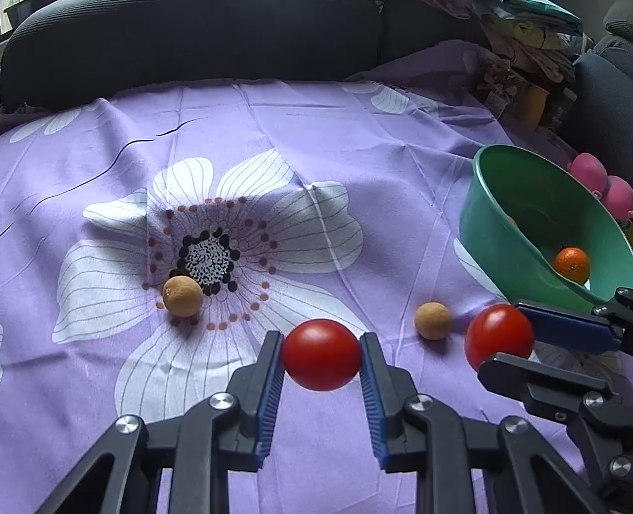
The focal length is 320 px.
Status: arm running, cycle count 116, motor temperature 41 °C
Question: Say the depth of the purple flowered cloth at x=272, y=129. (in cm) Leave out the unit.
Answer: 35.5

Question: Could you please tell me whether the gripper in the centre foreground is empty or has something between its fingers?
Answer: It has a round red object between its fingers.

Question: Identify whichever of the dark sofa cushion at x=193, y=41 and the red tomato at x=322, y=354 lies farther from the camera.
Answer: dark sofa cushion

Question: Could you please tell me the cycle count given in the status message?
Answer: 116 cycles

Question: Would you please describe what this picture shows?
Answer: Black gripper fingers reach over a purple cloth with a large white flower print, with round red and tan objects nearby and a green bowl holding an orange fruit at the right.

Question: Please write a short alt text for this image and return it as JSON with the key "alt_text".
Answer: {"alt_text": "Robot grippers above a purple floral cloth with small round objects and a green bowl"}

